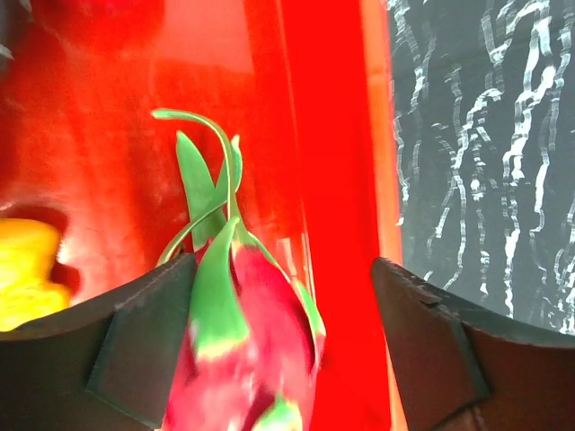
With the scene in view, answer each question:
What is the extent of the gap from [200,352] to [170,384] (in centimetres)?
1.4

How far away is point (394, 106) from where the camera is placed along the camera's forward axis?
0.868 ft

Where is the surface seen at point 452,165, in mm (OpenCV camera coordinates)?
(139, -45, 296)

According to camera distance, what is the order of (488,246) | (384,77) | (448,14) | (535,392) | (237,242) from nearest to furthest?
(535,392) < (237,242) < (384,77) < (448,14) < (488,246)

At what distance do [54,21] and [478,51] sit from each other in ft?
0.984

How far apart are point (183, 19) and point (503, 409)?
222 mm

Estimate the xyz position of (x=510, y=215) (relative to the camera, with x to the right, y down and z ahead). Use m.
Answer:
(0.215, -0.004, 0.336)

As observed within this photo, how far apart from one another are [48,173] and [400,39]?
0.811ft

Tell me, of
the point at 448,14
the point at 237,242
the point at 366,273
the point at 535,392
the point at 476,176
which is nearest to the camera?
the point at 535,392

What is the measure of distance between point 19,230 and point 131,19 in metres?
0.123

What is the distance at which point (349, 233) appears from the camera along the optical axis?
0.670 feet

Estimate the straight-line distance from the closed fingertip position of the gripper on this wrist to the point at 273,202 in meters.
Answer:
0.091

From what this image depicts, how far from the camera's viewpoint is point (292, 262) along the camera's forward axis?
24.7cm

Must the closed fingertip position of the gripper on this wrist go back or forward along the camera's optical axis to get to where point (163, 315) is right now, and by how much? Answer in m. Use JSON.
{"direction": "back", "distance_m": 0.043}

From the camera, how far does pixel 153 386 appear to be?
0.325 feet

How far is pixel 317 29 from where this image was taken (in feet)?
0.626

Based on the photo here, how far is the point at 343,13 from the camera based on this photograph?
6.68 inches

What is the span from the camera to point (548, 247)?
367 mm

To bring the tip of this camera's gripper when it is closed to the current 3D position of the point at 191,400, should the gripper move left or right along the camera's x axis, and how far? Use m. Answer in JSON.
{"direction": "left", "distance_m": 0.032}

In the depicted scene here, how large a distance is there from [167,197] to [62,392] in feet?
0.513

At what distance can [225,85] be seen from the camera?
211 millimetres

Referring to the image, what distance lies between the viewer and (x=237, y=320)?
126 mm

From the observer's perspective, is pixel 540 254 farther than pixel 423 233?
Yes

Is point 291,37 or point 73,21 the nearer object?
point 73,21

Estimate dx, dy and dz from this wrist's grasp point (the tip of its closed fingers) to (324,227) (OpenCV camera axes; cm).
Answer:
(2.5, -1.4, 7.8)

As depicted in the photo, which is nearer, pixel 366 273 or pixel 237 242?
pixel 237 242

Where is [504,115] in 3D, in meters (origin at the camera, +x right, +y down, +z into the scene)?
(0.194, -0.093, 0.311)
